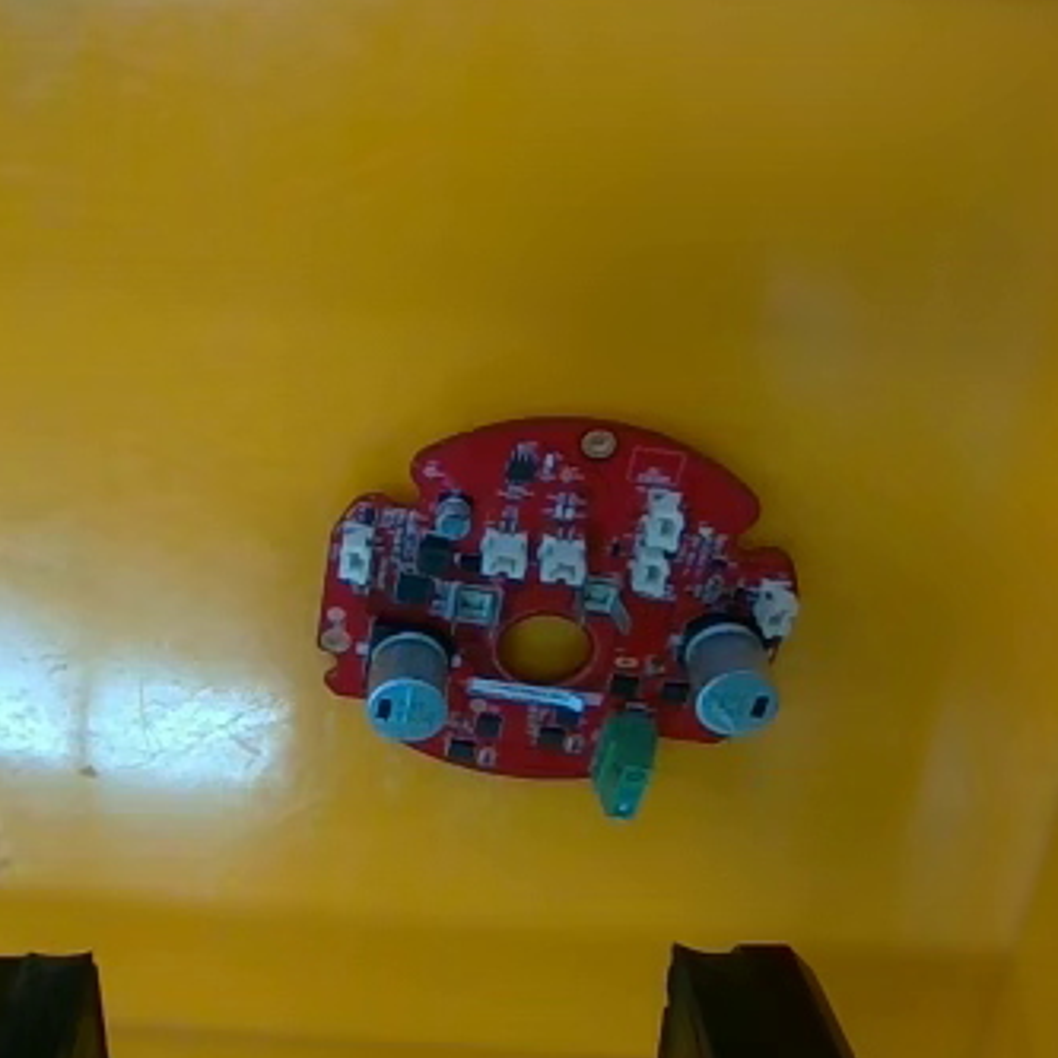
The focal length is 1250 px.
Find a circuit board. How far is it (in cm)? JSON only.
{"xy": [643, 548], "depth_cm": 23.5}
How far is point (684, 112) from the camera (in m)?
0.22
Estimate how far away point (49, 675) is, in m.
0.26
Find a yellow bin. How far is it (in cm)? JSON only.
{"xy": [112, 20], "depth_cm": 21.4}
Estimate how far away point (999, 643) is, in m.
0.26
